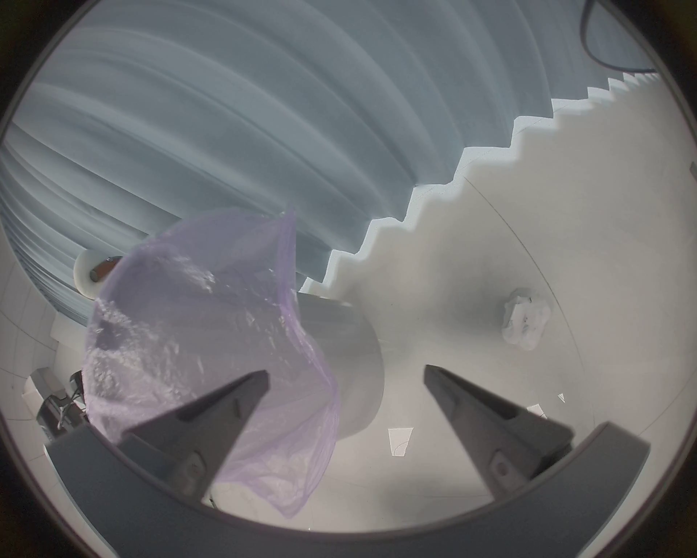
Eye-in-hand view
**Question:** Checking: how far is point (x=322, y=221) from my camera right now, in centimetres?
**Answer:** Close to 56.7 cm.

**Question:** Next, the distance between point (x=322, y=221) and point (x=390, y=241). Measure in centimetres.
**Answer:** Around 22.9 cm, point to point.

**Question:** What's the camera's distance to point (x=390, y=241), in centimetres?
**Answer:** The depth is 60.0 cm.

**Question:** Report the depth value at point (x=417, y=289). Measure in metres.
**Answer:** 0.475 m, roughly.

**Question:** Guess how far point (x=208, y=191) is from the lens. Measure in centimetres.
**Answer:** 43.1 cm or so.

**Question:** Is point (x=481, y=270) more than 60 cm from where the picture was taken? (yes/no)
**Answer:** No.

